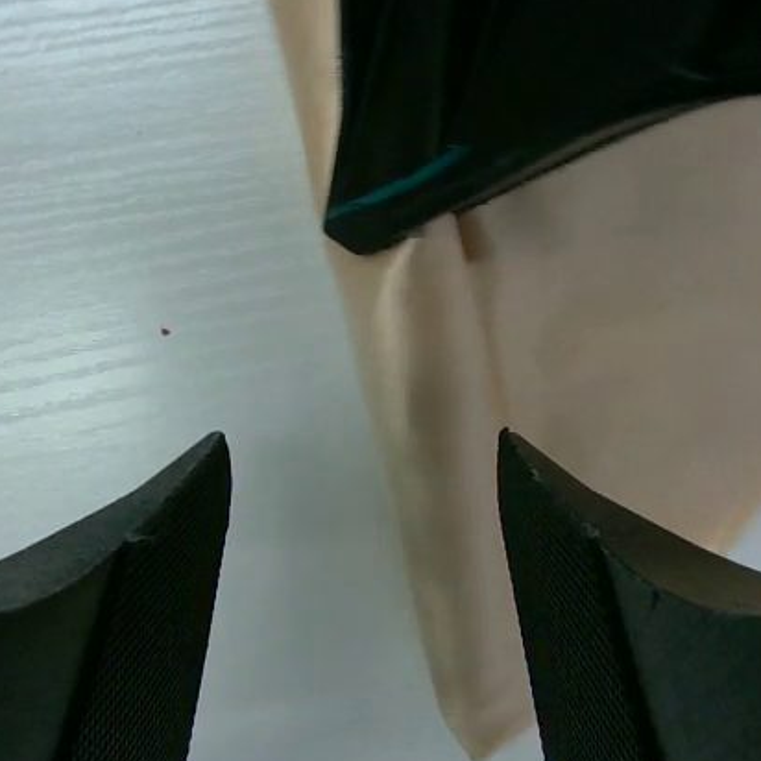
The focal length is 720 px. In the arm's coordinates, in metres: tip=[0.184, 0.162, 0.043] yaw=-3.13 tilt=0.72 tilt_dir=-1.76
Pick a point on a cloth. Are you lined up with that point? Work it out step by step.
Cloth: at (671, 307)
Where the gripper would land, going straight down: (334, 399)
Error right in the image ≈ 0.093 m
Error up in the image ≈ 0.023 m
Image right, in the arm's axes = (cos(yaw), sin(yaw)) = (cos(-3.13), sin(-3.13)) = (-1.000, -0.012)
Image up, in the arm's axes = (-sin(yaw), cos(yaw)) = (0.012, -1.000)
Move = error right × image right + error up × image up = 0.093 × (-1.000, -0.012) + 0.023 × (0.012, -1.000) = (-0.093, -0.024) m
New position = tip + move = (0.184, 0.162) + (-0.093, -0.024) = (0.091, 0.138) m
Distance to move = √((-0.093)² + (-0.024)²) = 0.096 m
Lined up (within 0.02 m)? 0.096 ≥ 0.02, so no
